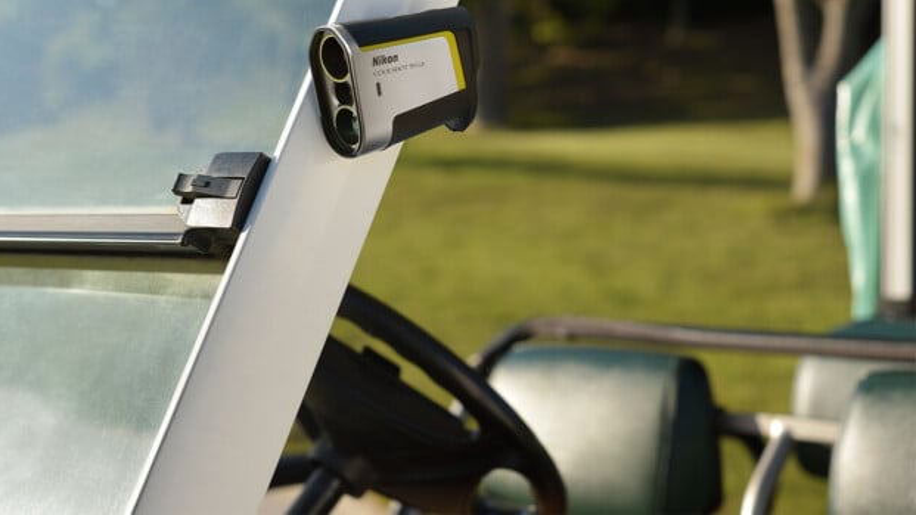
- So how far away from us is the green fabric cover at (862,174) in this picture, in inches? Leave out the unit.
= 188.0
